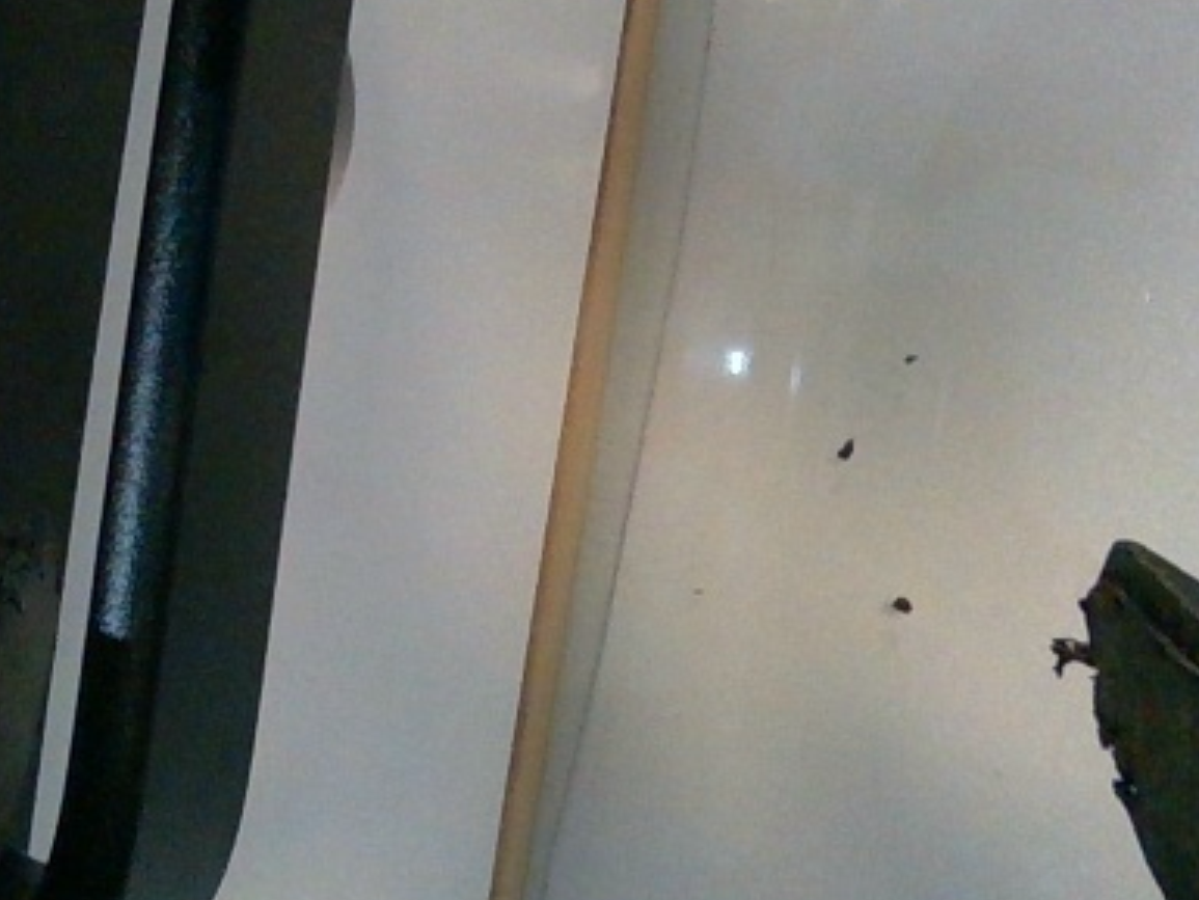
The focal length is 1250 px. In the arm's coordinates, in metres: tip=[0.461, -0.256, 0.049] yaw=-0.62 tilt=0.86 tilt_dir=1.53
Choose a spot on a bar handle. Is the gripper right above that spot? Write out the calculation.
Bar handle: at (160, 275)
Going straight down, the gripper lands at: (910, 557)
Error right in the image: about -0.011 m
Error up in the image: about 0.020 m
Image right, in the arm's axes = (cos(yaw), sin(yaw)) = (cos(-0.62), sin(-0.62)) = (0.814, -0.581)
Image up, in the arm's axes = (-sin(yaw), cos(yaw)) = (0.581, 0.814)
Move = error right * image right + error up * image up = -0.011 * (0.814, -0.581) + 0.020 * (0.581, 0.814) = (0.003, 0.023) m
New position = tip + move = (0.461, -0.256) + (0.003, 0.023) = (0.464, -0.233) m
Distance to move = sqrt(0.003^2 + 0.023^2) = 0.023 m
Lined up (within 0.02 m)? 0.023 >= 0.02, so no
